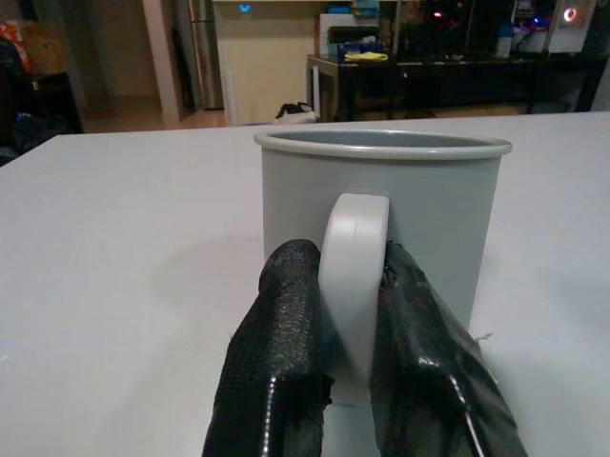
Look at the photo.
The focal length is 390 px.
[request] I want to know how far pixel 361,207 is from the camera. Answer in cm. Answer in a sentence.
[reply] The estimated depth of pixel 361,207 from the camera is 9.0 cm.
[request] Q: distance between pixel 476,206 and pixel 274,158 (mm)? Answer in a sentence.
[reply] The actual distance between pixel 476,206 and pixel 274,158 is close to 61 mm.
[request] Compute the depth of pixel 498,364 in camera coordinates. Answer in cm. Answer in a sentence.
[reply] In camera coordinates, pixel 498,364 has a depth of 14.5 cm.
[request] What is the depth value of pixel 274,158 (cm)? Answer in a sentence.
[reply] Along the camera's viewing axis, pixel 274,158 is 11.7 cm out.
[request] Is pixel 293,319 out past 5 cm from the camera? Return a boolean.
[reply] True
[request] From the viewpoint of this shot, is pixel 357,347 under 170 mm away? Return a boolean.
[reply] True
